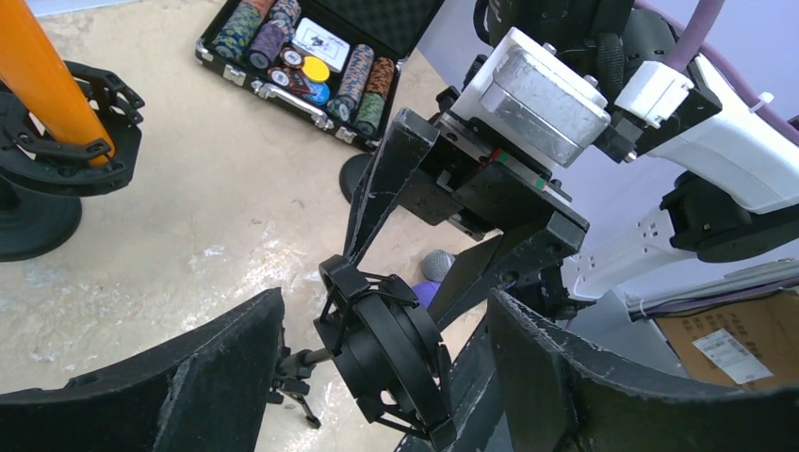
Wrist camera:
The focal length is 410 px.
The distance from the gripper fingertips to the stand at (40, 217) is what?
44.7cm.
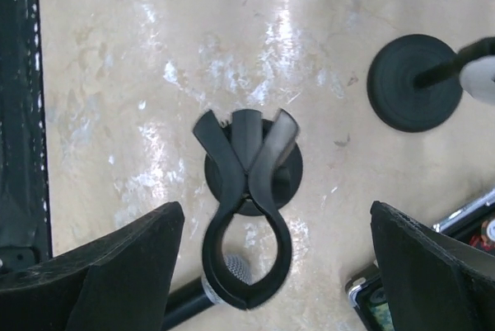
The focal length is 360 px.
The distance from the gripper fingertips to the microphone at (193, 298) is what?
28.5cm.
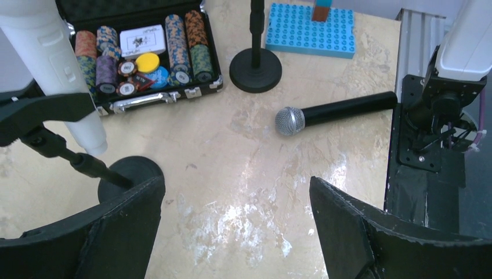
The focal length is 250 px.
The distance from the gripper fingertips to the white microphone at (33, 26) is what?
17.0cm.
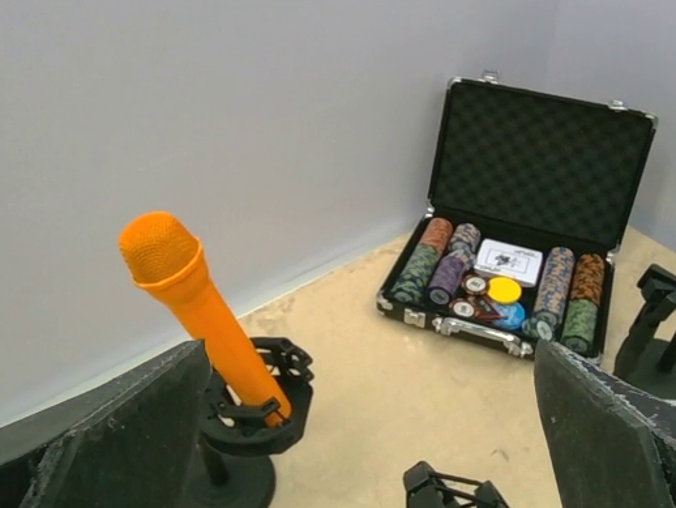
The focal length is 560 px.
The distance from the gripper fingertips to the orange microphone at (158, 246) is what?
25.3cm.
